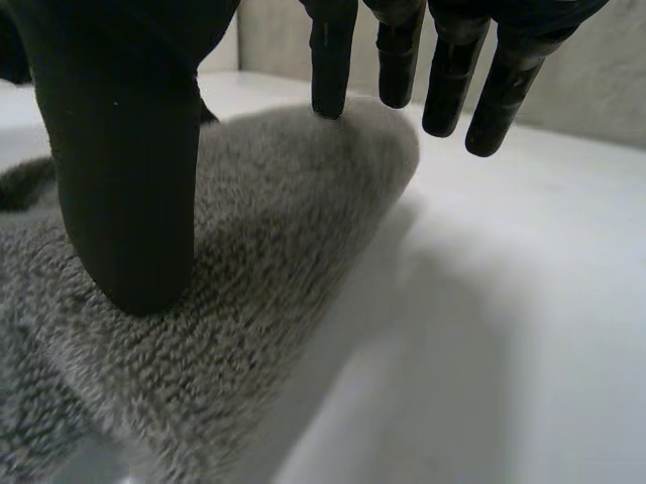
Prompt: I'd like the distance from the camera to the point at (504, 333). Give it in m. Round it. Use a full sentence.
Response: The distance between the lens and the point at (504, 333) is 0.21 m.

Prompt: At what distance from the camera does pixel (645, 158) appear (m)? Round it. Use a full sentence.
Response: Judging by eye, pixel (645, 158) is 0.45 m from the camera.

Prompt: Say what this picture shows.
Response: A black robotic hand is reaching over a soft grey cloth that looks like a towel.

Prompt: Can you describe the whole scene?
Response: Black robotic fingers come in from the top of the view, over a fuzzy grey cloth. The cloth lies on a smooth white surface and casts a soft shadow to its right. A plain greyish wall or panel is in the background.

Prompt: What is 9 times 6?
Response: 54

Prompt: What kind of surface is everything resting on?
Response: It is resting on a smooth white surface.

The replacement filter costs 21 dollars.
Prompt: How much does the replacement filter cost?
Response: The replacement filter costs 21 dollars.

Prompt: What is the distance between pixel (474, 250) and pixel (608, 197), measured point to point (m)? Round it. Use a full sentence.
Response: The segment joining pixel (474, 250) and pixel (608, 197) has a length of 0.18 m.

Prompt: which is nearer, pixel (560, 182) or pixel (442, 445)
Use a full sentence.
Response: In this photo, of pixel (560, 182) and pixel (442, 445), the one closer to the camera is pixel (442, 445).

